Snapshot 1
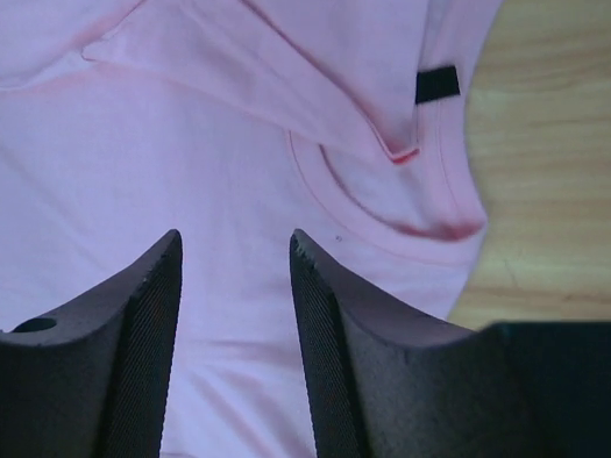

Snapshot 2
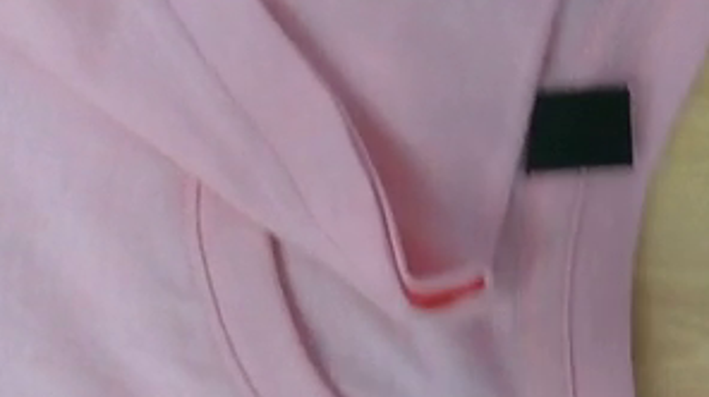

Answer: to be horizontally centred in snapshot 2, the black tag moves left.
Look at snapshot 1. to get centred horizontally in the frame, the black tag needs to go left.
